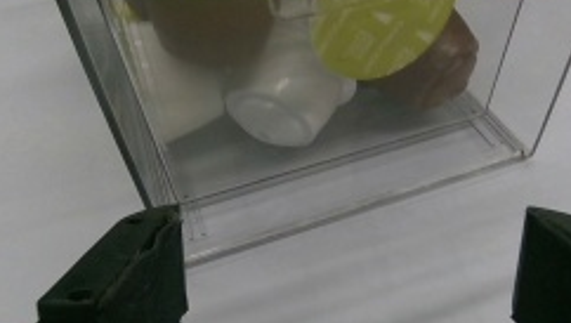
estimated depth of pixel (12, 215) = 10 inches
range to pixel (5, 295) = 8 inches
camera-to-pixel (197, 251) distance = 9 inches
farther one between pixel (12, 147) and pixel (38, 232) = pixel (12, 147)
